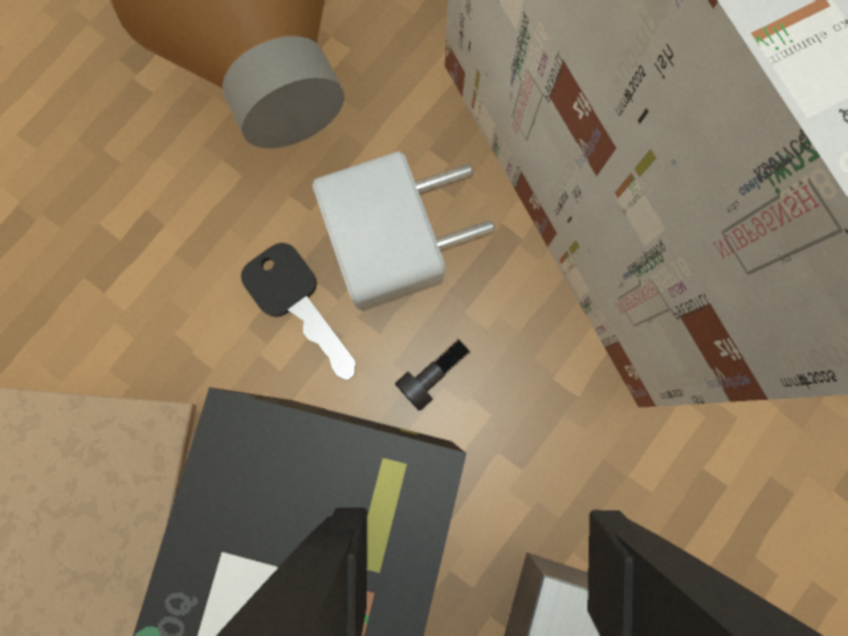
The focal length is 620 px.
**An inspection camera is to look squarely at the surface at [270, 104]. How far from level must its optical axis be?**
0 deg

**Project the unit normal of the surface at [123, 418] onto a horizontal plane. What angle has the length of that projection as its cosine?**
81 deg

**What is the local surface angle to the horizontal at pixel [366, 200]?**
0 deg

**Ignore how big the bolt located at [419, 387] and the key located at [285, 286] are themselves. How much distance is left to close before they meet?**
0.5 inches

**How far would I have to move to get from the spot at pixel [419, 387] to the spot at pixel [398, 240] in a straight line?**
1.7 inches

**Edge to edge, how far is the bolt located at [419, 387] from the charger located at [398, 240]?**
0.7 inches

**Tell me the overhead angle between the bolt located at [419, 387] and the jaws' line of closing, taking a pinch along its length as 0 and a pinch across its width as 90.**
43 deg

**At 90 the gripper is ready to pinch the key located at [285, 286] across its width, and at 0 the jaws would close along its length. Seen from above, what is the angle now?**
52 deg

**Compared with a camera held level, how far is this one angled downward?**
81 deg

